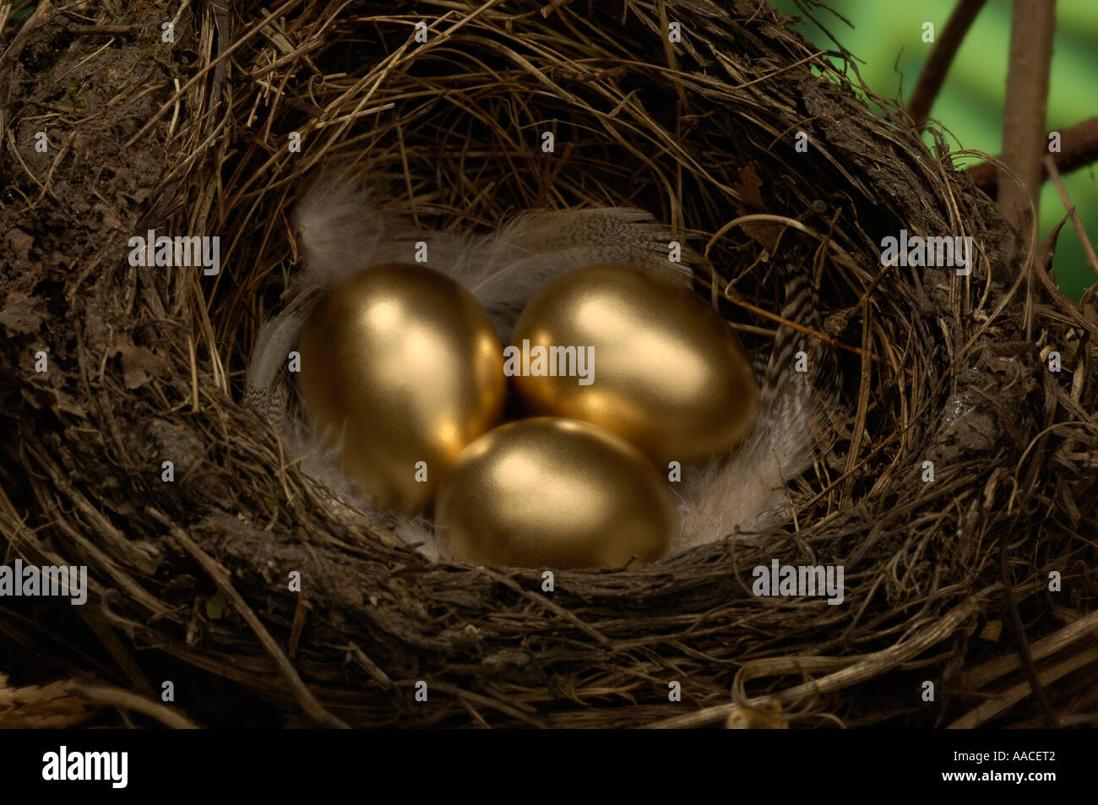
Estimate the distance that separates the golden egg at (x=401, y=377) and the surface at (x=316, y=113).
3.2 cm.
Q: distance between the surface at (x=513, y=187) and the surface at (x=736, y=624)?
7.5 cm.
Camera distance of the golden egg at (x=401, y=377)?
18.5 cm.
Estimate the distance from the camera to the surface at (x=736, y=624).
15.8 cm.
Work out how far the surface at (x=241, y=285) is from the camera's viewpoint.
19.4 cm.
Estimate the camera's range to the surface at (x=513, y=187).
21.1 cm.
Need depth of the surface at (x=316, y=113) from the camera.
18.9 cm.
